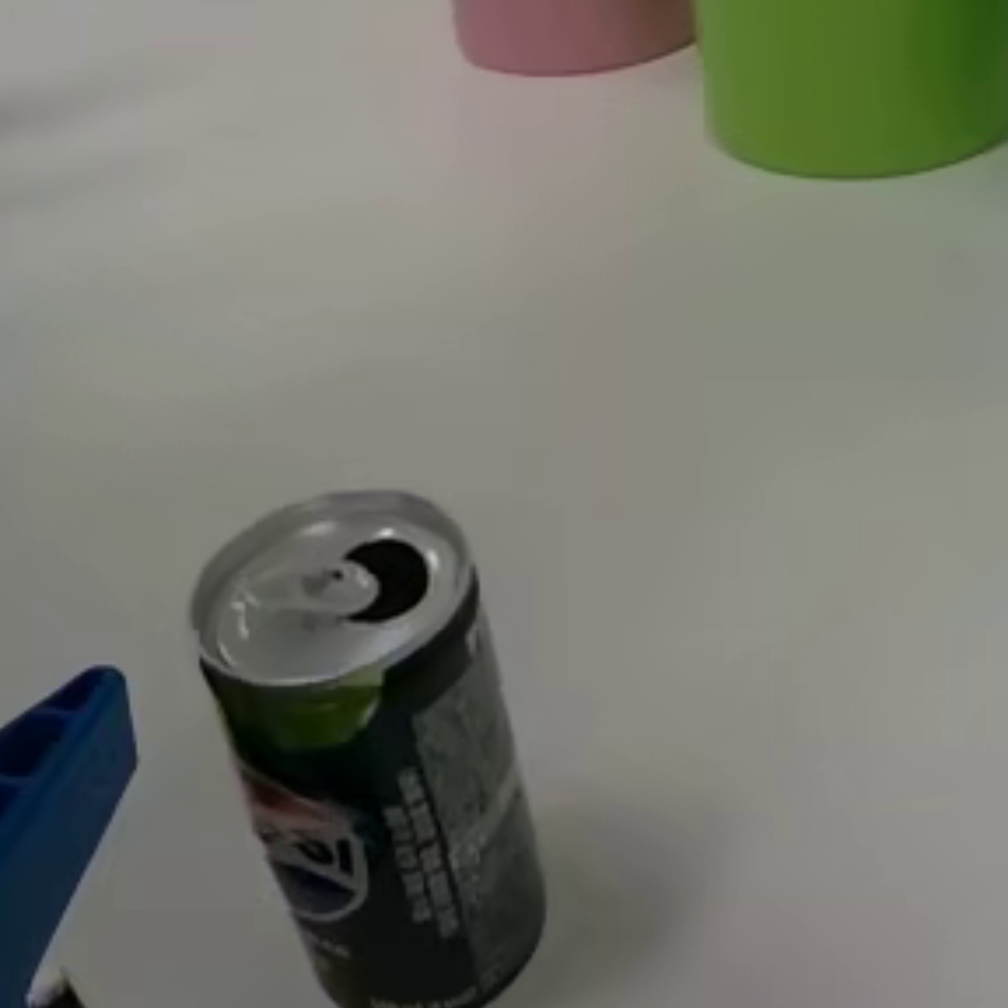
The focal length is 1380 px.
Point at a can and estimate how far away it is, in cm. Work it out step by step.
Position in the image: (365, 754)
Edge pixels: (242, 793), (512, 732)
Size in pixels = √((512 − 242)² + (793 − 732)²) = 277 px
Actual size ≈ 5.2 cm
Distance from the camera = focal length × actual size / size in pixels = 1380 × 5.2 / 277 = 25.9 cm
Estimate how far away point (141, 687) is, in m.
0.378
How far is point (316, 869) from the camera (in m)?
0.262
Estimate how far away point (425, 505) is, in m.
0.269
